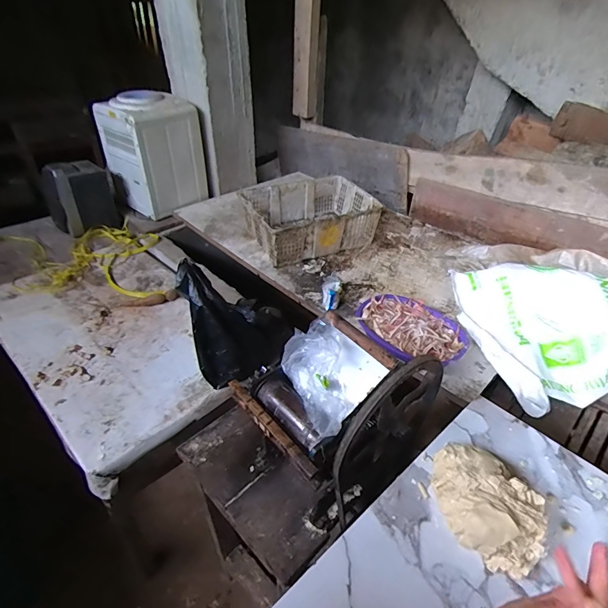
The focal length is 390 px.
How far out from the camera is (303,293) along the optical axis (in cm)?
128.6

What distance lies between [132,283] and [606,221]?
1631mm

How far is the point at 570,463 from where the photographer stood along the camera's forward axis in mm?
596

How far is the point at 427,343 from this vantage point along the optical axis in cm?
98.9

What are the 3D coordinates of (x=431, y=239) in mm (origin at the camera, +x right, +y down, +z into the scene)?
(512, -258, 1566)

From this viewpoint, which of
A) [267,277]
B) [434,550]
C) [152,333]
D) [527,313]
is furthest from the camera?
[267,277]

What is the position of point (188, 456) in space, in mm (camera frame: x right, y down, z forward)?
(-252, 332, 846)

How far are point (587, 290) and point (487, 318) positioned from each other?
24.3 cm

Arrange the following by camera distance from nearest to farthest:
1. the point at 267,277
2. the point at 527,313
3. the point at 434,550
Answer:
the point at 434,550 < the point at 527,313 < the point at 267,277

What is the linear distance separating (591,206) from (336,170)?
1.063 metres

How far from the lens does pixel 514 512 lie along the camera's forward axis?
481mm

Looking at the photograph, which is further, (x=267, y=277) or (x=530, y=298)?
(x=267, y=277)

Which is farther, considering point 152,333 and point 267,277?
point 267,277

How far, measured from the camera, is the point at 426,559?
0.492 metres

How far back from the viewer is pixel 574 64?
197.7 centimetres

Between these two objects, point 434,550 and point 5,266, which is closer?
point 434,550

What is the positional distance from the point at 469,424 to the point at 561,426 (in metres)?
0.659

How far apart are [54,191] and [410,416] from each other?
147.5 centimetres

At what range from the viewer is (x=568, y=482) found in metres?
0.575

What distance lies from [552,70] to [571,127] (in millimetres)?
392

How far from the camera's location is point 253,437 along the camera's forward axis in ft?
2.833

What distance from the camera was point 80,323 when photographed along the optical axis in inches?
46.90

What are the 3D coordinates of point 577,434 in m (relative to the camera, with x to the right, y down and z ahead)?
(0.763, 0.365, 1.087)
